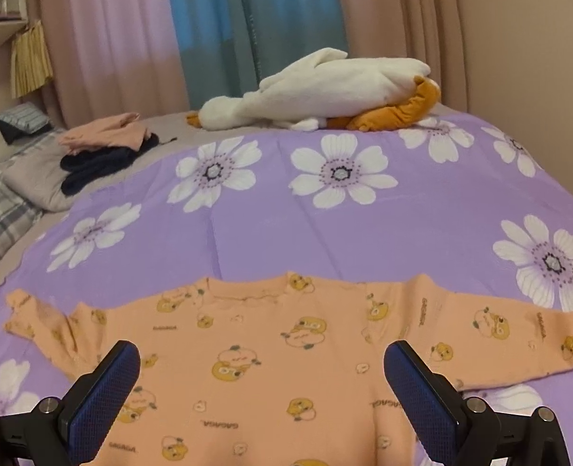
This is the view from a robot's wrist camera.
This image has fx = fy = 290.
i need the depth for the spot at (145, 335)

12.2 in.

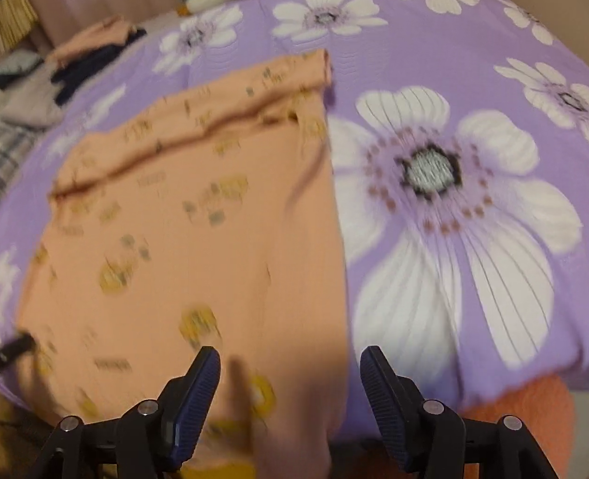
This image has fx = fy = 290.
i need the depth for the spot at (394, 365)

4.6 in.

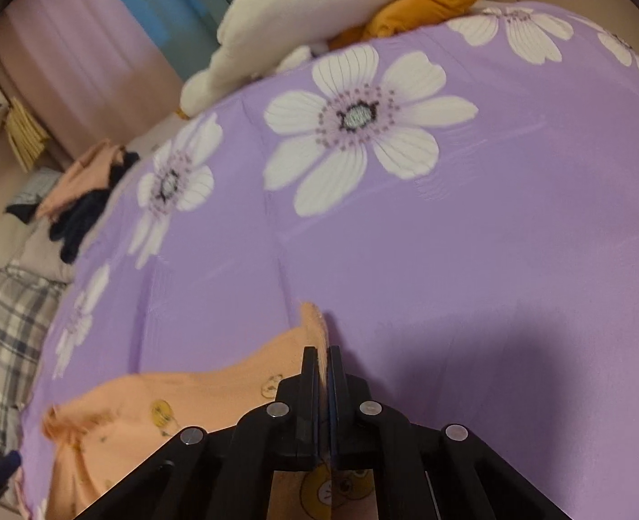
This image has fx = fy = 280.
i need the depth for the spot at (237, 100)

13.5 in.

